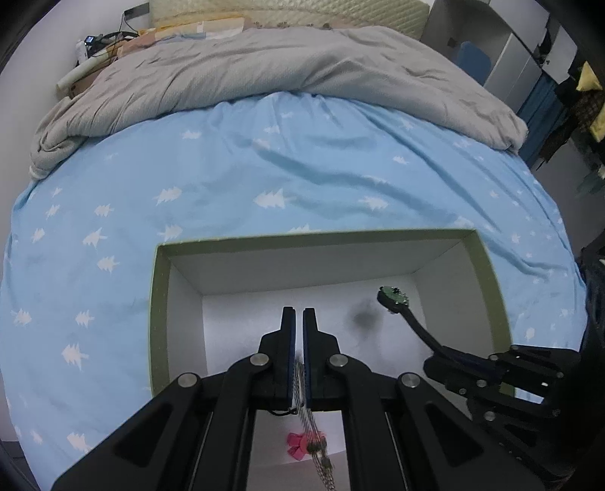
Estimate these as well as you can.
Prompt: how much further back is point [136, 190] compared to point [108, 292]
Use centimetres. No need to be exact. Don't use digits.
Response: Six centimetres.

Prompt: how much further back is point [118, 183] compared to point [182, 243]
Use centimetres. No need to be exact. Don't use digits.
Response: Fourteen centimetres.

Prompt: how much further back is point [459, 300] compared to point [326, 360]
Use centimetres. No need to be exact. Don't use digits.
Response: Ten centimetres.

Prompt: How far do you reckon point [118, 183] is from point [459, 300], in centimetres? No need to be exact. Don't use digits.
Response: Forty-five centimetres.

Prompt: If I'm looking through this camera, how far away is point [143, 167], in centimetres? No need to be exact. Don't use digits.
Response: Twenty-seven centimetres.

Prompt: Please compute the straight-line distance between point [143, 167] and point [136, 190]. Use centimetres. No need to be exact. Don't use digits.
Response: Five centimetres.

Prompt: how far away is point [182, 243] from point [108, 292]
Use centimetres. No need to be exact. Don't use digits.
Response: Eighteen centimetres.

